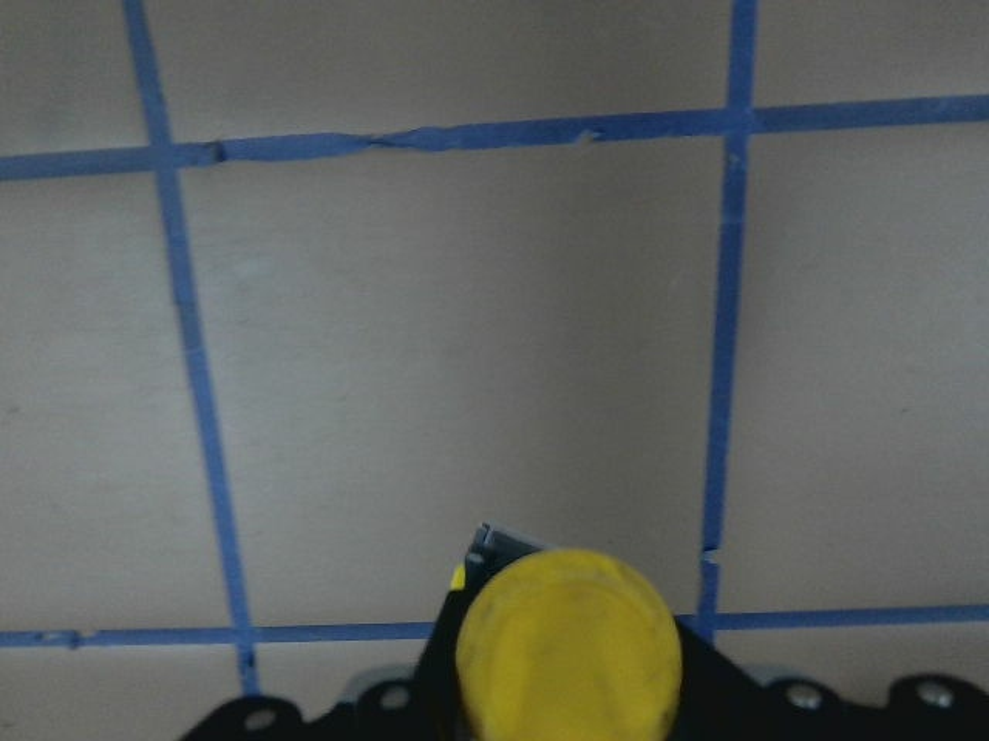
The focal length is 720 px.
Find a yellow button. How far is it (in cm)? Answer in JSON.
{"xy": [567, 644], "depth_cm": 11.3}
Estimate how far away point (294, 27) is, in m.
0.285
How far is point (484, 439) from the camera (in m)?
0.337
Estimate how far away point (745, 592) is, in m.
0.358
